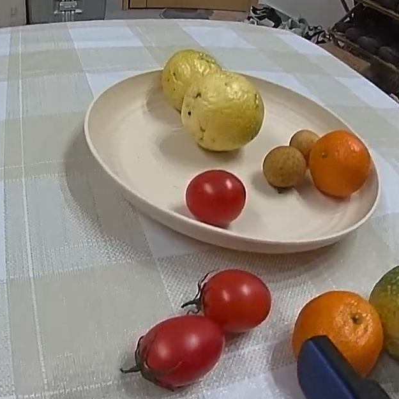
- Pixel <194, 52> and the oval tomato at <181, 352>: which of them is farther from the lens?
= pixel <194, 52>
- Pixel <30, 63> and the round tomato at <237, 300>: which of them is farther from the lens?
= pixel <30, 63>
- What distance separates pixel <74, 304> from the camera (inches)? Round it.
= 8
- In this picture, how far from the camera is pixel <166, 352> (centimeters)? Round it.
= 16
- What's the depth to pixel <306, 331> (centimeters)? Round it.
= 17
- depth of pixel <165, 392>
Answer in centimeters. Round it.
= 17
